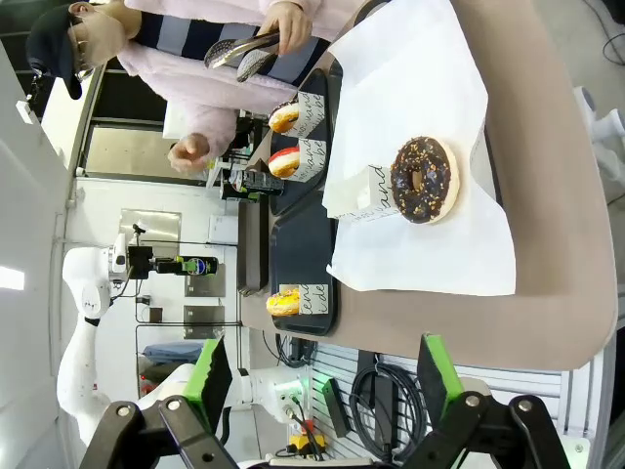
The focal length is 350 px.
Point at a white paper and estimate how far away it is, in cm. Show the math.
Position in the image: (311, 103)
Endpoints: (300, 137), (315, 94)
Apparent size = sqrt((315 - 300)**2 + (137 - 94)**2) = 46 px
Actual size ~ 9.1 cm
Depth = focal length * actual size / apparent size = 350 * 9.1 / 46 = 69.2 cm
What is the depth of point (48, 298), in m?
2.911
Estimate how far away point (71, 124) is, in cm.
312.9
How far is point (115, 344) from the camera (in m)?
3.455
